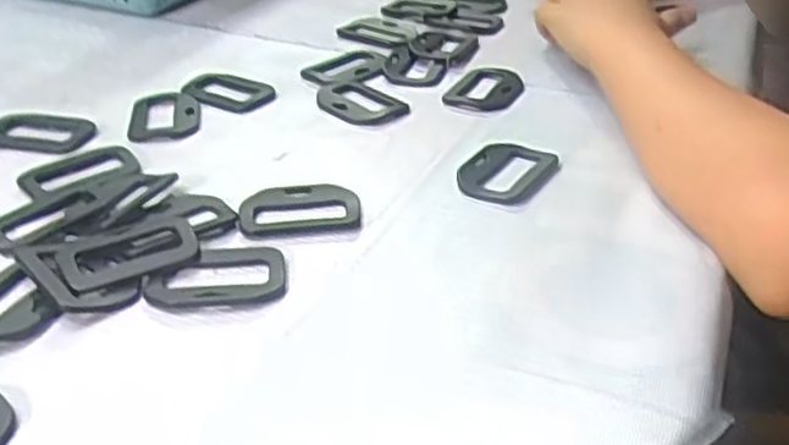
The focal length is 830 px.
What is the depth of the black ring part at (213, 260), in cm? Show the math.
Edges: (143, 283), (286, 272)
Physical span ≈ 6.5 cm
Span in the image = sqrt((286 - 143)^2 + (283 - 272)^2) = 143 px
Depth = focal length * physical span / span in the image = 830 * 6.5 / 143 = 37.7 cm
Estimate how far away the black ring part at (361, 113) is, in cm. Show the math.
Edges: (321, 86), (396, 119)
Physical span ≈ 5.3 cm
Span in the image = sqrt((396 - 321)^2 + (119 - 86)^2) = 82 px
Depth = focal length * physical span / span in the image = 830 * 5.3 / 82 = 53.6 cm
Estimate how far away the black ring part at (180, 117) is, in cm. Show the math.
Edges: (130, 119), (201, 113)
Physical span ≈ 4.4 cm
Span in the image = sqrt((201 - 130)^2 + (119 - 113)^2) = 71 px
Depth = focal length * physical span / span in the image = 830 * 4.4 / 71 = 51.4 cm
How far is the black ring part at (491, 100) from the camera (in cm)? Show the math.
Edges: (447, 91), (523, 91)
Physical span ≈ 5.1 cm
Span in the image = 523 - 447 = 76 px
Depth = focal length * physical span / span in the image = 830 * 5.1 / 76 = 55.7 cm
